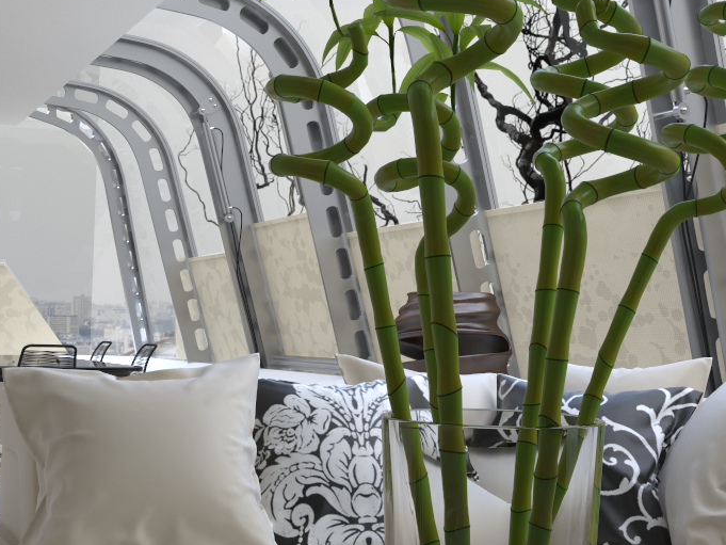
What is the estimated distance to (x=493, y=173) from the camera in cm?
523

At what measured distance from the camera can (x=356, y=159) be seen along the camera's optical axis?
6385 mm

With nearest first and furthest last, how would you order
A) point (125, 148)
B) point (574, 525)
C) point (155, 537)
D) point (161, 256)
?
point (574, 525), point (155, 537), point (161, 256), point (125, 148)

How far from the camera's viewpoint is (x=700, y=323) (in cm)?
391

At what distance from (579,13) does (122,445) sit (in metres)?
1.60

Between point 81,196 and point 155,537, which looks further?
point 81,196

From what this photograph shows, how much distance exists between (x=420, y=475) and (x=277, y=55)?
19.3 feet

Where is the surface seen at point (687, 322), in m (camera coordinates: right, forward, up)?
(1.36, 3.91, -0.21)

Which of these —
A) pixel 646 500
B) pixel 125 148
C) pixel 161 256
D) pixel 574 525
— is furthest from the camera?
pixel 125 148

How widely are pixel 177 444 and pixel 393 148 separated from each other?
4113 mm

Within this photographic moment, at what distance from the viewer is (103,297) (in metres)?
10.8

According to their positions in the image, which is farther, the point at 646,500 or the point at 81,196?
the point at 81,196

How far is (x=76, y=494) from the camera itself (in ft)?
6.60

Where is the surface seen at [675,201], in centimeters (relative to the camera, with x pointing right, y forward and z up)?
(129, 388, 30)

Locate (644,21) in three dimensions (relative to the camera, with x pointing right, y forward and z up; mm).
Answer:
(1140, 3824, 1014)

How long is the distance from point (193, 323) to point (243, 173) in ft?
6.71

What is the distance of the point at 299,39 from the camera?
6.44 meters

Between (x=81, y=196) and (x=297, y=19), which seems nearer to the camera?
(x=297, y=19)

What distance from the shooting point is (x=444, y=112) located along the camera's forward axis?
96cm

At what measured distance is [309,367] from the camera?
737 cm

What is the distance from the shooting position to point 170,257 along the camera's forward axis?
9.17 m

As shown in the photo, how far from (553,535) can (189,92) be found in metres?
7.24

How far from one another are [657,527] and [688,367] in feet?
2.19
